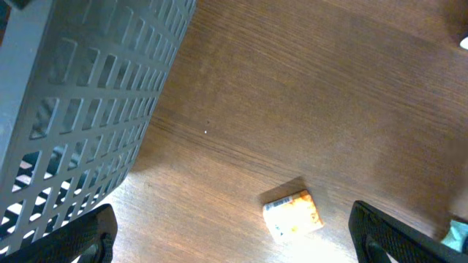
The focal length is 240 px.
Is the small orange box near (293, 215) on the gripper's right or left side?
right

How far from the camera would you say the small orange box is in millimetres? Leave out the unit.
349

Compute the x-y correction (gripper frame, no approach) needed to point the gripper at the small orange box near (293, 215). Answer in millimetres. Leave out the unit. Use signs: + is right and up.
[87, -191]

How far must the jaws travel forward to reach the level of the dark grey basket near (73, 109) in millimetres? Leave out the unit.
83

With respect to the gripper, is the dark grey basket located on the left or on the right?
left

